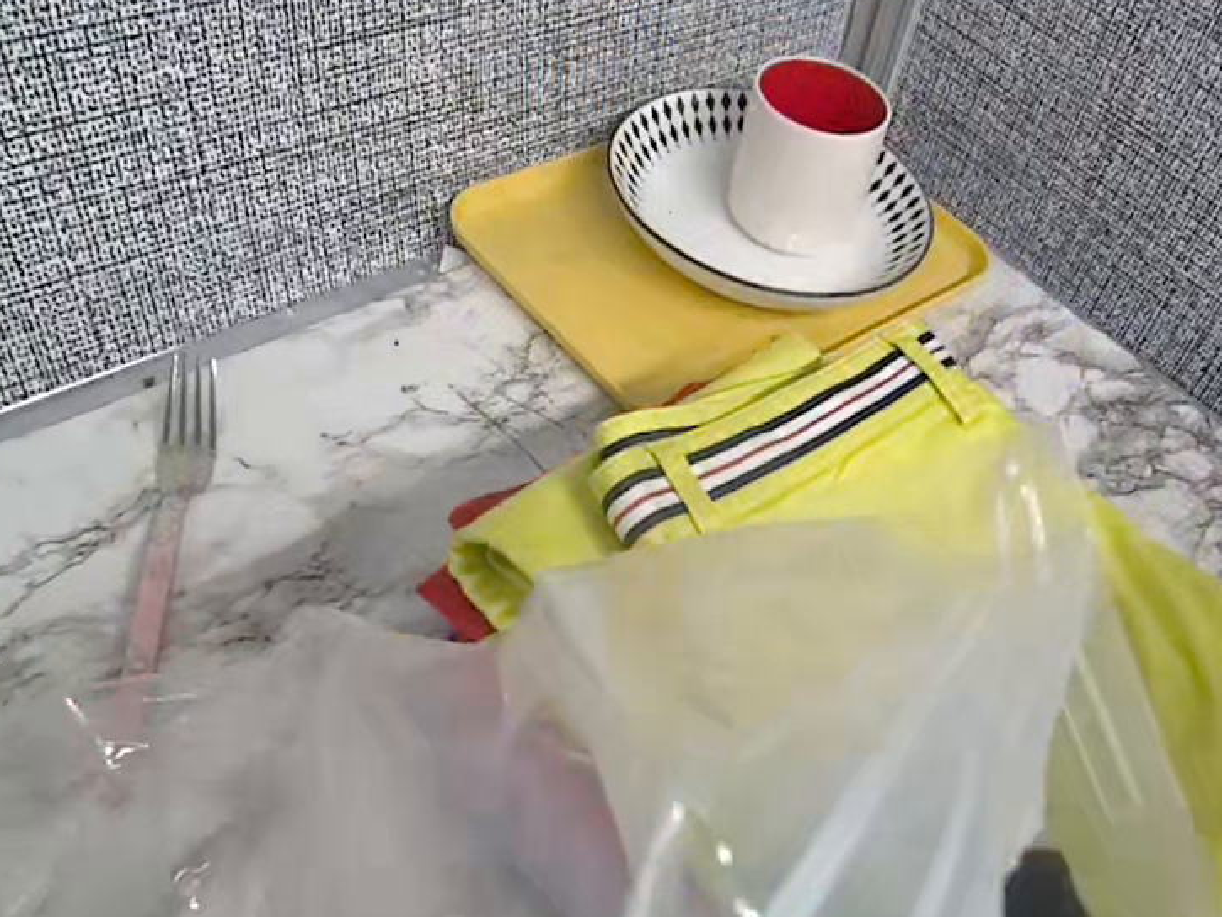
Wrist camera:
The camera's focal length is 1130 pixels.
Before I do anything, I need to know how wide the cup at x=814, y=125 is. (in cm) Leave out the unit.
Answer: 7.9
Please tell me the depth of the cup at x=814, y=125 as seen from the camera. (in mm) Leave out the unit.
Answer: 681
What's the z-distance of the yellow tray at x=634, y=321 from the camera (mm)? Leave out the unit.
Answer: 633
